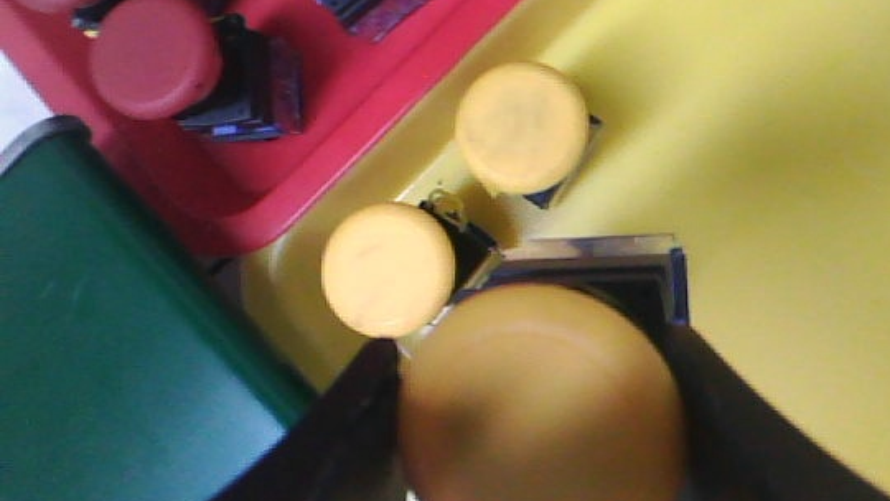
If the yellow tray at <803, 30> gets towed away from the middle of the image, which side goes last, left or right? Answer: left
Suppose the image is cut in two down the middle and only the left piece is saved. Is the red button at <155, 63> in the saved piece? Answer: yes
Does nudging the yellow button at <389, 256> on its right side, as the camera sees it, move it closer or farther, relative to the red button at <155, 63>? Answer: closer
